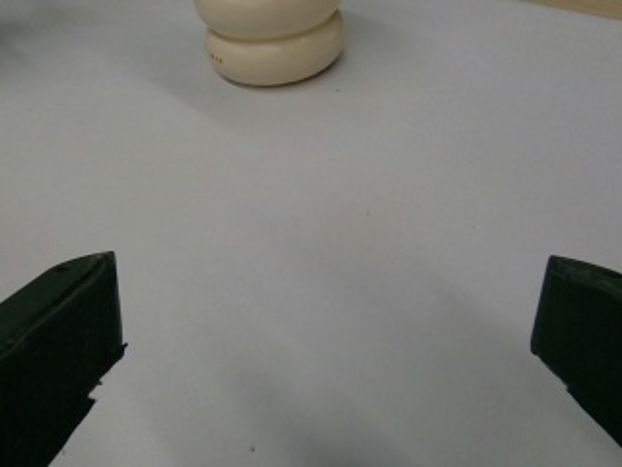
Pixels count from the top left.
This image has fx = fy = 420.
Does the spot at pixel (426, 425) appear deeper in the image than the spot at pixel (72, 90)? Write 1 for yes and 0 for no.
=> 0
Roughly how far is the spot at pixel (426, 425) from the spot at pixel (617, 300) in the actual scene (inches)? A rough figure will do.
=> 4 inches
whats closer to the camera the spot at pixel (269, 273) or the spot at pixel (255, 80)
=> The spot at pixel (269, 273)
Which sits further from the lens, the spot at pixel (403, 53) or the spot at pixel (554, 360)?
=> The spot at pixel (403, 53)
